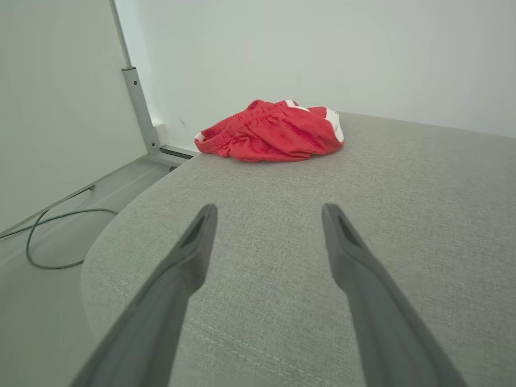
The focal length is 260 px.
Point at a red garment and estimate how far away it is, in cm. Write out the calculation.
Location: (279, 132)
Opposite edges: (269, 102), (269, 160)
Size in pixels = 160 − 102 = 58 px
Real size ≈ 8.2 cm
Depth = focal length × real size / size in pixels = 260 × 8.2 / 58 = 36.8 cm
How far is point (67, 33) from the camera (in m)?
0.676
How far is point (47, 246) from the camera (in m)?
0.784
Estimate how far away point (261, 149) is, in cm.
35.1
